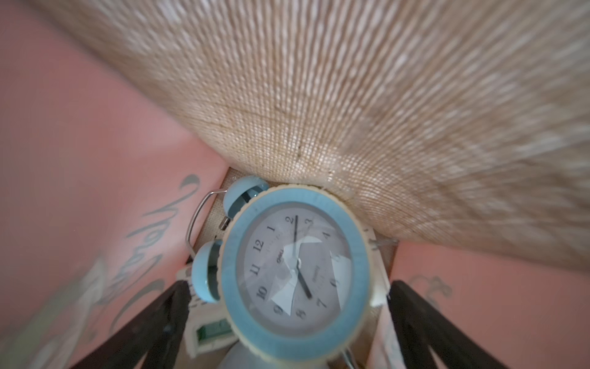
Query: In the actual world, pixel (298, 95) is how far from pixel (398, 305), in centimetres? Just the number.
Result: 9.1
Query: Check if pixel (113, 342) is closer to camera than pixel (395, 255).
Result: Yes.
Query: Between pixel (177, 43) and pixel (398, 305), which is further from where the shot was taken?
Result: pixel (398, 305)
Query: Looking at this photo, is pixel (423, 342) farther from the camera than pixel (226, 249)?
Result: No.
Query: Based on this photo, what's the distance between pixel (113, 342) and pixel (423, 342), in centimetres? Just the number.
Result: 10.0
Query: From this vantage point, how far off is pixel (298, 95), in centimetres? Just the number.
Result: 5.8
Query: Report the point-to-point distance between pixel (177, 43) and pixel (226, 249). I need it in centimetres. Just the number.
Result: 8.0
